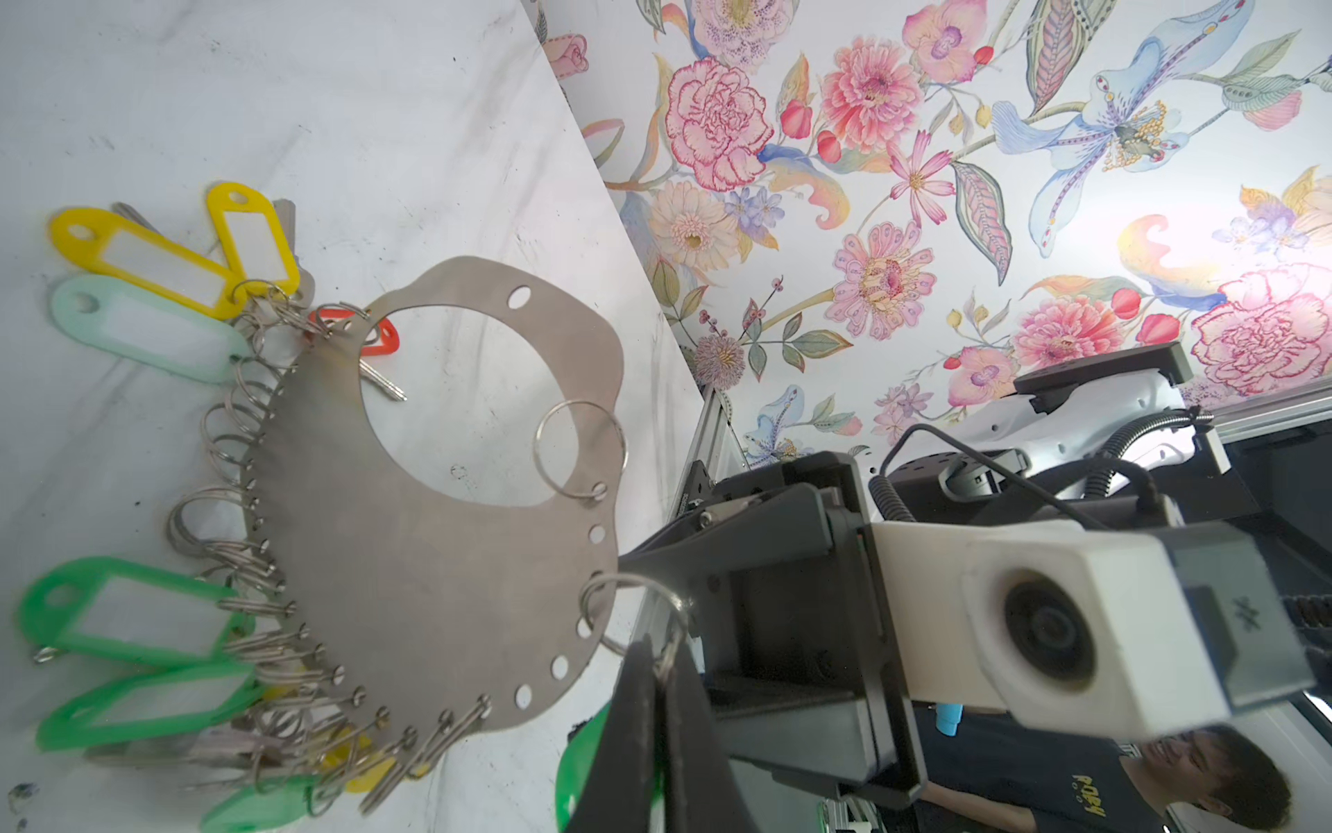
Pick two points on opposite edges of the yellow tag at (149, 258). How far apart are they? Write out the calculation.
Physical span: about 2.0 cm
Endpoints: (139, 286), (158, 235)
Span in pixels = sqrt((158 - 139)^2 + (286 - 235)^2) = 54 px
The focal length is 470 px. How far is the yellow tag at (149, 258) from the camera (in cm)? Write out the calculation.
Distance from the camera = focal length * physical span / span in pixels = 470 * 2.0 / 54 = 17.4 cm
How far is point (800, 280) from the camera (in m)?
0.68
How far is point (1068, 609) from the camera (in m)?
0.09
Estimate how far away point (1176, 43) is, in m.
0.50
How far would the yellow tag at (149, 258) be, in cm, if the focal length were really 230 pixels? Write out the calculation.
Distance from the camera = focal length * physical span / span in pixels = 230 * 2.0 / 54 = 8.5 cm
